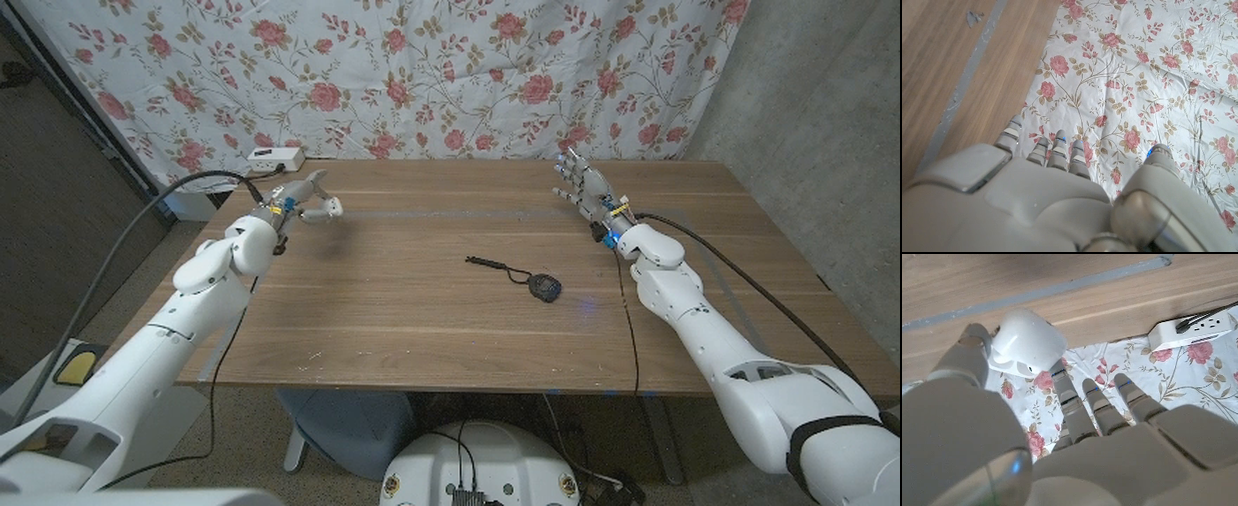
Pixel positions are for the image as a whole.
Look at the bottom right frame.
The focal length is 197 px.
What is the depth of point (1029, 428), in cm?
51.3
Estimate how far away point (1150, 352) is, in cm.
48.1
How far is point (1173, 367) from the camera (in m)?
0.47
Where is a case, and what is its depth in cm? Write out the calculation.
Location: (1026, 344)
Edges: (997, 333), (1056, 362)
Size in pixels = sqrt((1056 - 997)^2 + (362 - 333)^2) = 66 px
True size: about 4.5 cm
Distance from the camera = focal length * true size / size in pixels = 197 * 4.5 / 66 = 13.4 cm
